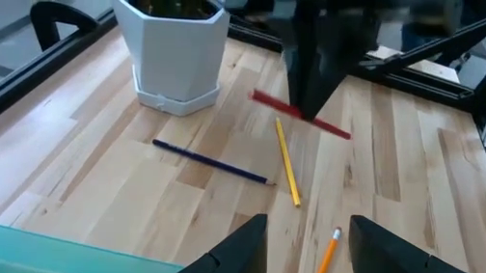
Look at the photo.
Tell me how far the end effector's fingertips are from the yellow pen at (278, 122). (in mm) Just the number.
Answer:
406
Measure how far the dark pencil at (207, 160) is from the gripper's fingertips. (in mm) Just the number.
Answer:
329
